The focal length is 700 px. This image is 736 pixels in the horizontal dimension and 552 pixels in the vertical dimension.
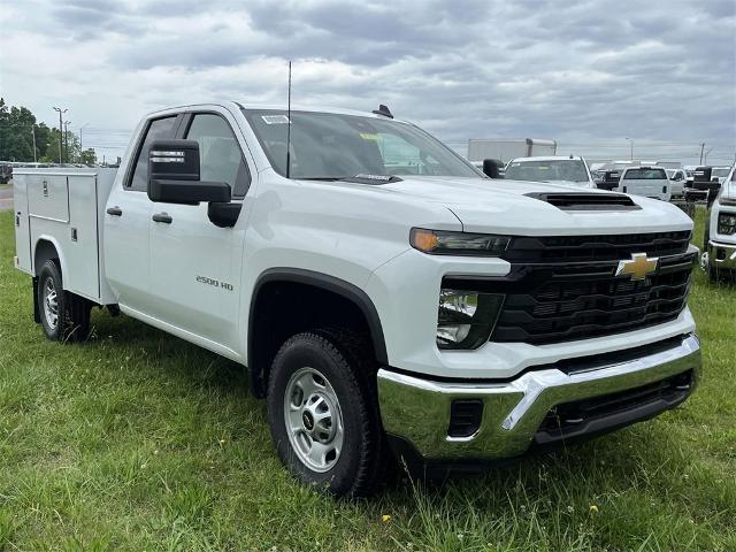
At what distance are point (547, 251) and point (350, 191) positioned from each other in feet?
2.87

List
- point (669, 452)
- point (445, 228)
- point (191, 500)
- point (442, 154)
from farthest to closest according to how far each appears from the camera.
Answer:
1. point (442, 154)
2. point (669, 452)
3. point (191, 500)
4. point (445, 228)

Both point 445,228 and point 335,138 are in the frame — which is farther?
point 335,138

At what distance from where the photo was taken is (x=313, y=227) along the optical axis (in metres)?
3.10

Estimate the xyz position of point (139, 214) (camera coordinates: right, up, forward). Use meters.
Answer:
(-1.48, 0.40, 4.52)

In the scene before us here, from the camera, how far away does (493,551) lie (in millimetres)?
2658

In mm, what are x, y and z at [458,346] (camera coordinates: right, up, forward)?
(342, -268, 2641)

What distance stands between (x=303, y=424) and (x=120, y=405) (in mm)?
1621

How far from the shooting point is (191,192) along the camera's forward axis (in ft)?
10.7

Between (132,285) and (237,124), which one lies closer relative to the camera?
(237,124)

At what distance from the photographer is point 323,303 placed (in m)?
3.30

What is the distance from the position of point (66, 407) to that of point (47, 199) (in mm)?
2241

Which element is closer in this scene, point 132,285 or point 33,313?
point 132,285

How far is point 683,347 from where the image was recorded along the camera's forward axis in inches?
128

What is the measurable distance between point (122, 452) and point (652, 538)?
101 inches

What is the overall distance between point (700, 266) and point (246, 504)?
829 cm

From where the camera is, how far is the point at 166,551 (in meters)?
2.76

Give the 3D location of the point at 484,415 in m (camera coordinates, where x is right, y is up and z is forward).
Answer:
(0.43, -0.52, 2.59)

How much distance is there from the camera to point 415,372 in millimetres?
2637

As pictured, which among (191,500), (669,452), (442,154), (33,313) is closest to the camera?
(191,500)

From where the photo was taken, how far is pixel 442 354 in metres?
2.60

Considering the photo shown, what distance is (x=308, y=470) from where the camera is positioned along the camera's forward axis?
3.23 metres

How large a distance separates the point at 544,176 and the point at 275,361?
41.3 feet
